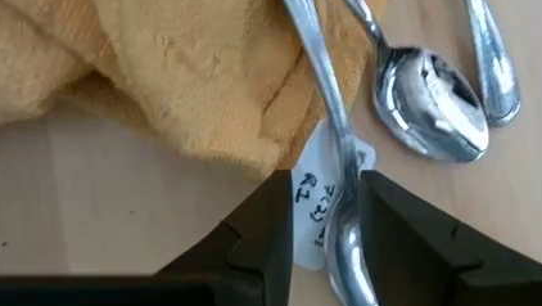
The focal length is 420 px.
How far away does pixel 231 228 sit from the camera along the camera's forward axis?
2.94 inches

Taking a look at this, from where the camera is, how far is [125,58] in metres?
0.098

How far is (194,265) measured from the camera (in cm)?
6.3

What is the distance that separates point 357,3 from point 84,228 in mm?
119

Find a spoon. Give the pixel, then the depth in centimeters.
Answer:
[349,162], 14.8 centimeters

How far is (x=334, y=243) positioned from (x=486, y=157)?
79 millimetres

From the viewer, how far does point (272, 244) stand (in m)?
0.073

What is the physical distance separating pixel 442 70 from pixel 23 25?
5.33 inches

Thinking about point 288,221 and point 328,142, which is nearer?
point 288,221

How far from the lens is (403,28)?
0.545ft

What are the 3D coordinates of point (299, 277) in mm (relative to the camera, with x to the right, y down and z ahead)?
(11, 45, 155)

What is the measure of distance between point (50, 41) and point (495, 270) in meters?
0.097

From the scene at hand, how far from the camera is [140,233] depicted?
143 mm

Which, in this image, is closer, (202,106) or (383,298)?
(383,298)

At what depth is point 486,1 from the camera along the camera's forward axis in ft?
0.563

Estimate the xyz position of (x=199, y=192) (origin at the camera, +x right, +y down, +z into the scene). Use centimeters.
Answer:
(-2.5, 1.3, 14.7)

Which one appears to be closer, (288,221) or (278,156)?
(288,221)

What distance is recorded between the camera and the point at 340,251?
146mm
